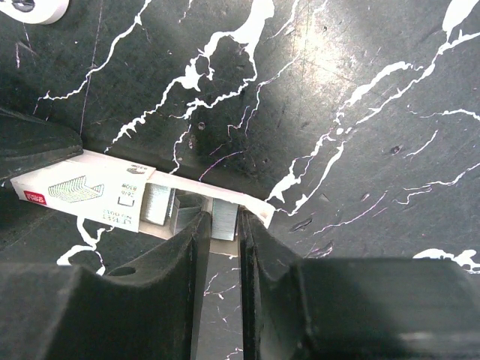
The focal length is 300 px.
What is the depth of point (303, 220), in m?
0.153
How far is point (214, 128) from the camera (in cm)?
13.3
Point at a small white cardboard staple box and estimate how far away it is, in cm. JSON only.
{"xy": [94, 187], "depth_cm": 12.6}
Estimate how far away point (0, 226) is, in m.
0.116
